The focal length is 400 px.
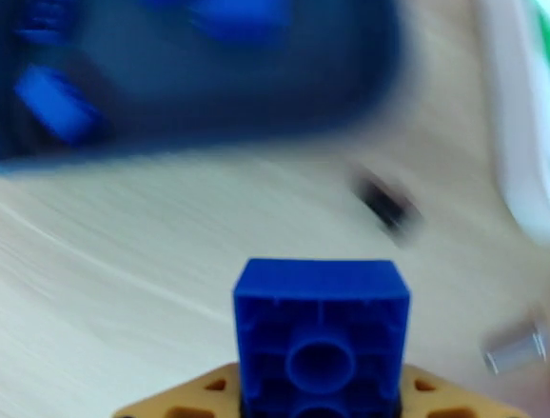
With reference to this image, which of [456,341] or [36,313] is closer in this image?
[36,313]

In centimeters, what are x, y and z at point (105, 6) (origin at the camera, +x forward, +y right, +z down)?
(21.9, -11.6, -13.0)

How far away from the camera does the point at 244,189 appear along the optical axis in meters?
0.225

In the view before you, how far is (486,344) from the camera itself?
23.4cm

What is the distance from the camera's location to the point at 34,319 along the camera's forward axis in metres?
0.208

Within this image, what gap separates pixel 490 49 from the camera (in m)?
0.237

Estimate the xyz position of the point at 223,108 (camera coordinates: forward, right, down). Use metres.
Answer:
(0.223, -0.030, -0.057)

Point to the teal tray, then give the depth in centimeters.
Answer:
(219, 108), 22.3 centimeters

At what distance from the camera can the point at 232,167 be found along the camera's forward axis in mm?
225

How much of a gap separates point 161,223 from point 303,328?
17.3 cm

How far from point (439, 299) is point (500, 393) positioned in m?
0.100

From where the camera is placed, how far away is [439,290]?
0.764ft

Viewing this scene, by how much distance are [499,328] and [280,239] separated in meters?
0.165

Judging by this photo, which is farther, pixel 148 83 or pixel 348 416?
pixel 148 83

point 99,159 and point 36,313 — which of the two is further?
point 36,313

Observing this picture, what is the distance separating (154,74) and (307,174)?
109mm

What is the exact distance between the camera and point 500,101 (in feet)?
0.754

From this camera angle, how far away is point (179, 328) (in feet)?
0.714
